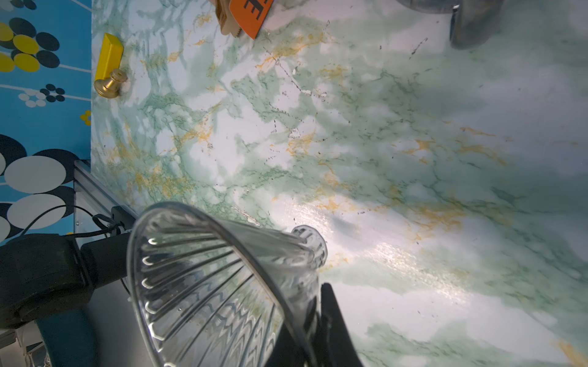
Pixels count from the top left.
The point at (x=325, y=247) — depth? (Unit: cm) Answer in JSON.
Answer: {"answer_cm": 18.7}
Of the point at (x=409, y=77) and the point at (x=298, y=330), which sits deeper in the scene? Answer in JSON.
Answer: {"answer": "point at (x=409, y=77)"}
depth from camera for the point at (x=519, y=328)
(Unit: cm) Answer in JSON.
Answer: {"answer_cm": 12.9}
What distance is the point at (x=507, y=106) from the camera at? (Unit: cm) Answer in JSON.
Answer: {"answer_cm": 12.3}
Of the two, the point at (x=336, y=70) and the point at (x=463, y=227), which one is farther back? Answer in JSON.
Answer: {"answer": "point at (x=336, y=70)"}
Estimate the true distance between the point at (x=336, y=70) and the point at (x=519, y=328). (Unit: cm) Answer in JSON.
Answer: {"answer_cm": 20.9}
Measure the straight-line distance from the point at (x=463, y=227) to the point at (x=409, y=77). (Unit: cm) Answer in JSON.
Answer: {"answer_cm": 10.4}
